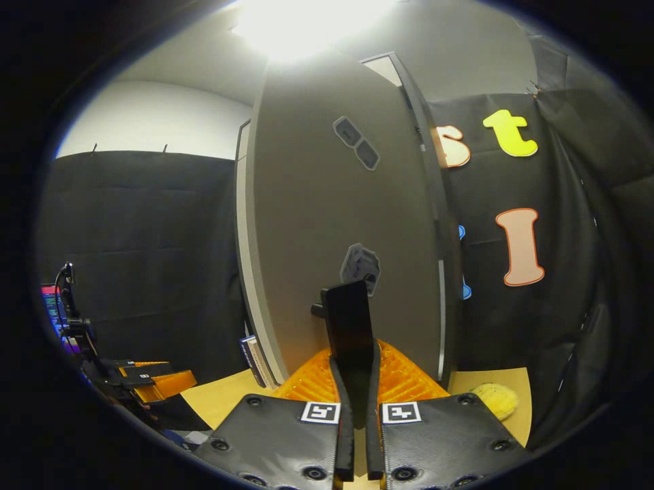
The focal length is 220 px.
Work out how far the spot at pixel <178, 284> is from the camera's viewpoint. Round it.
Looks like 89 cm.
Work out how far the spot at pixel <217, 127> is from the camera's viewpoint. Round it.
Looks like 124 cm.
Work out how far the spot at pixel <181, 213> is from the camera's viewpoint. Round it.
Looks like 93 cm.
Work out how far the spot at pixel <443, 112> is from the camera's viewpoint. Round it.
Looks like 65 cm.
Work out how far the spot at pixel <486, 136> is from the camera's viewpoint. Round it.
Looks like 56 cm.
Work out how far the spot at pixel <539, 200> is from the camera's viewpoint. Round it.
Looks like 47 cm.
